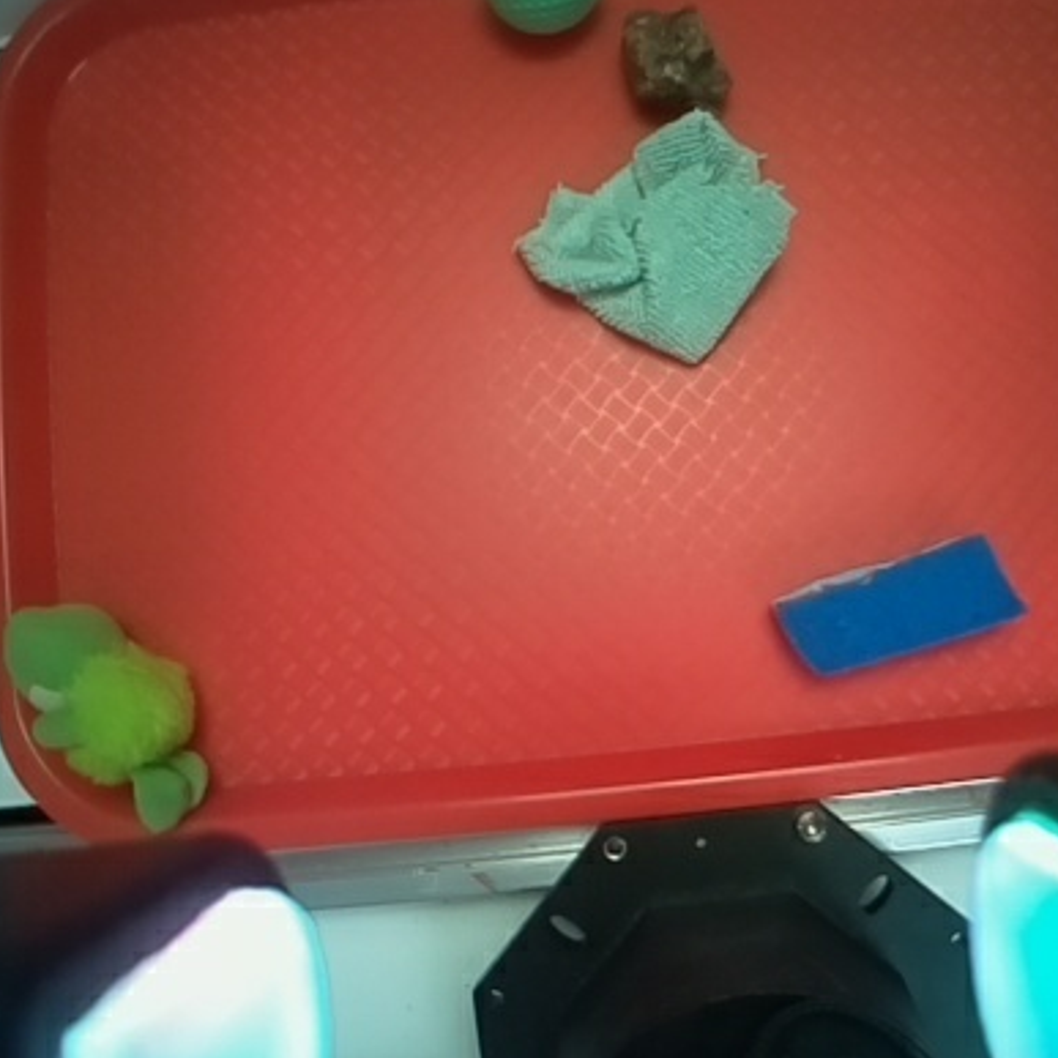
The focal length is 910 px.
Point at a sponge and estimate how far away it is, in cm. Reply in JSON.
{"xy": [900, 605], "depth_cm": 26.2}
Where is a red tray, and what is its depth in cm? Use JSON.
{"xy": [375, 775], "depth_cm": 27.6}
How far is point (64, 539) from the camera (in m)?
0.277
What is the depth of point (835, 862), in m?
0.269
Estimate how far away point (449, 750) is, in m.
0.278
